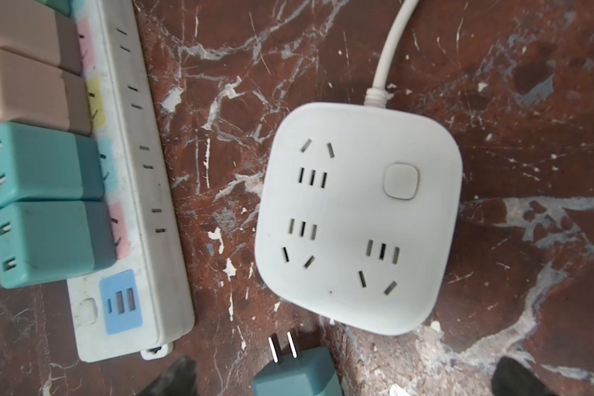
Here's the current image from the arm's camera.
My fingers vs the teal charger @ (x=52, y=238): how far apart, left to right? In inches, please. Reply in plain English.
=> The side-to-side move that centers the gripper on the teal charger @ (x=52, y=238) is 6.2 in to the left.
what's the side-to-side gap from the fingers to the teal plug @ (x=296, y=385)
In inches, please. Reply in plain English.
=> The sideways correction needed to align the end effector with the teal plug @ (x=296, y=385) is 0.8 in to the left.
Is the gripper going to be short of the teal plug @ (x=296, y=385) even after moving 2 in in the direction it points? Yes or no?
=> no
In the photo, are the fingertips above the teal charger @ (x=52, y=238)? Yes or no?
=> No.
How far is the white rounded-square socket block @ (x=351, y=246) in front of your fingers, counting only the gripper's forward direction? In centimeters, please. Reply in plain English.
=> Along where the gripper points, the separation between its tips and the white rounded-square socket block @ (x=351, y=246) is 6.1 cm.
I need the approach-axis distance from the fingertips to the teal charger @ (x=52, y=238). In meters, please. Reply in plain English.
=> To be level with the teal charger @ (x=52, y=238), the gripper must still advance 0.082 m.
